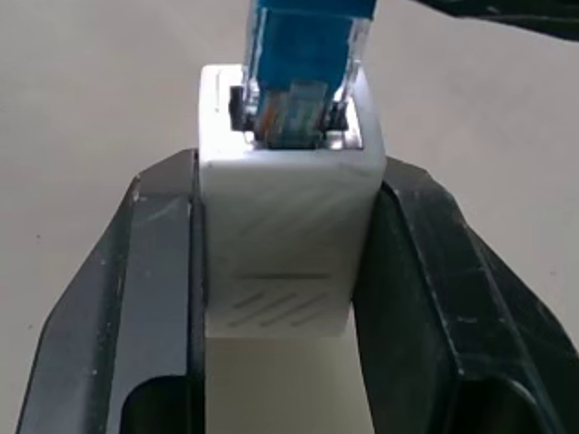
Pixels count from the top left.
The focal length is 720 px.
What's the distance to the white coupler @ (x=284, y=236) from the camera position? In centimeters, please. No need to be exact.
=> About 9 cm from the camera.
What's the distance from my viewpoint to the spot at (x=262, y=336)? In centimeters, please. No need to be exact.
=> Depth: 10 cm.
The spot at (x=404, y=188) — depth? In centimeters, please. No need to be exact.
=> I'd estimate 8 cm.
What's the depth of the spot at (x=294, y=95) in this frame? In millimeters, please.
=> I'd say 77 mm.
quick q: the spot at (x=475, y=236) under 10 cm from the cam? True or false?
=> true
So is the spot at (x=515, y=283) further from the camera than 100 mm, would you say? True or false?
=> false
